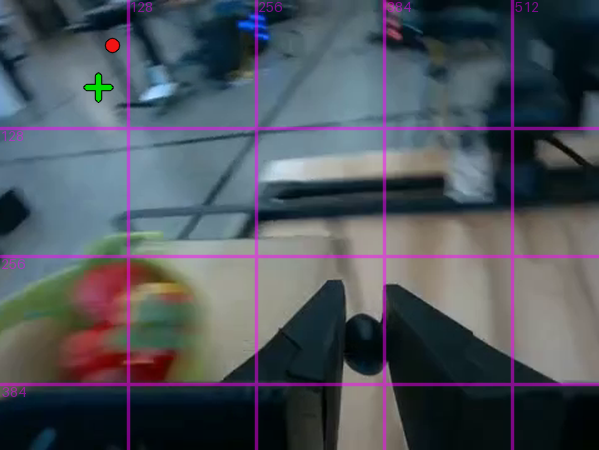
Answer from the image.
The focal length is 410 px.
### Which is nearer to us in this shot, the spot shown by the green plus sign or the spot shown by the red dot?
the spot shown by the red dot

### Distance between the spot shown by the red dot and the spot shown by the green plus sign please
1.00 m

